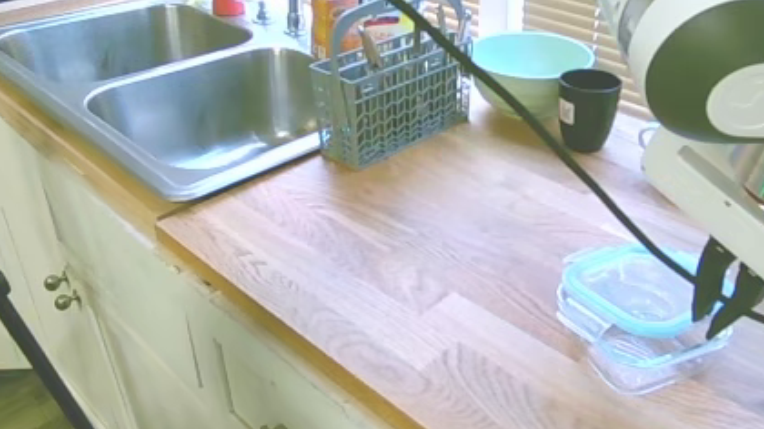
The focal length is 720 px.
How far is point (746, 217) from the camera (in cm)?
47.3
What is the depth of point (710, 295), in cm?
53.7
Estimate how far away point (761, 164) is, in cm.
41.7
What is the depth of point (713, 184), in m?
0.487
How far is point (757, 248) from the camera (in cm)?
47.4
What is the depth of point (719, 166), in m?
0.480
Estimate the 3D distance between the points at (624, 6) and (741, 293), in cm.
25.2
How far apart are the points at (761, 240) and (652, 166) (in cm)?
9.5
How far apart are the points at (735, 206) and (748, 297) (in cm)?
7.4
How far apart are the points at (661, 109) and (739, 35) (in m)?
0.052
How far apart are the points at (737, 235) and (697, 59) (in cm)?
20.4
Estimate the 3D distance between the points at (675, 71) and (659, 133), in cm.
18.8
